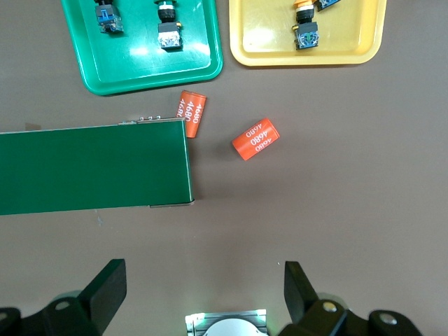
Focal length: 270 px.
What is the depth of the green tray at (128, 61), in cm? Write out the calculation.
Real span ~ 25.2 cm
Opposite edges: (74, 48), (217, 29)
Span in pixels = sqrt((217 - 74)**2 + (48 - 29)**2) = 144 px
Depth = focal length * real span / span in pixels = 270 * 25.2 / 144 = 47.2 cm
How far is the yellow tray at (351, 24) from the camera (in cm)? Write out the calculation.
Real span ~ 26.5 cm
Opposite edges: (230, 32), (381, 32)
Span in pixels = 381 - 230 = 151 px
Depth = focal length * real span / span in pixels = 270 * 26.5 / 151 = 47.4 cm
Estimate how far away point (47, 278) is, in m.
0.624
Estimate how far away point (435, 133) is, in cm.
54.6
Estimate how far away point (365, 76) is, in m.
0.513
